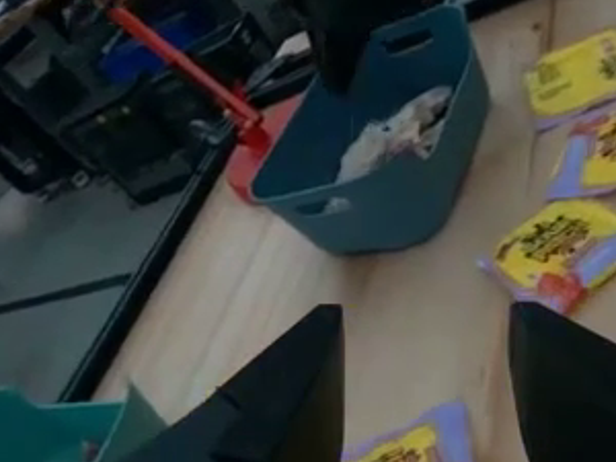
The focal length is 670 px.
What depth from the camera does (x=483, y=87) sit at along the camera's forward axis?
1.697 ft

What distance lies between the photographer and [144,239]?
9.935 feet

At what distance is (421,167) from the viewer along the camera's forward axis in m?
0.427

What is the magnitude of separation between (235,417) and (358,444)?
12.88 inches

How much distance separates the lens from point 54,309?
3087 millimetres

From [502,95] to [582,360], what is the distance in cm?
49.0

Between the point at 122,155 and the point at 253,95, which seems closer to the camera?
the point at 253,95

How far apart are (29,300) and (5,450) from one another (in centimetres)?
300.9

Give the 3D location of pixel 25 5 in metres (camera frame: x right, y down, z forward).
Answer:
(-1.411, -1.135, 3.412)

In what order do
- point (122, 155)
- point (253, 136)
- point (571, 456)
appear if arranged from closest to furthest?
point (571, 456) < point (253, 136) < point (122, 155)

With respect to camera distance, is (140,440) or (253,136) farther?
(253,136)

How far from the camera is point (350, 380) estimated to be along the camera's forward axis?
418 millimetres

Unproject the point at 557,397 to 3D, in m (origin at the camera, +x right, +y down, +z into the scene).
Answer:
(0.032, 0.021, 0.082)

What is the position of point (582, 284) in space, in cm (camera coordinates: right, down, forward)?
(14.7, 2.9, 34.6)

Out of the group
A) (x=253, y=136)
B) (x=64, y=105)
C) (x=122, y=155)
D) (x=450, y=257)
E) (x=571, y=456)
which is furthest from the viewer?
(x=64, y=105)

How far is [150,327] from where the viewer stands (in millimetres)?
622

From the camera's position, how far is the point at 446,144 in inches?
17.99

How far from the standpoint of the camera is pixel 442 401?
0.362 meters

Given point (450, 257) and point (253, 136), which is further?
point (253, 136)

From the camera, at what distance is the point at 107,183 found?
390.9cm

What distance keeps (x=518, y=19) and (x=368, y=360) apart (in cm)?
37.3

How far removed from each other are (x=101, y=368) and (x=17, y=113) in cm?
362.0

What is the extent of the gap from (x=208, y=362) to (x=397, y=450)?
8.65 inches
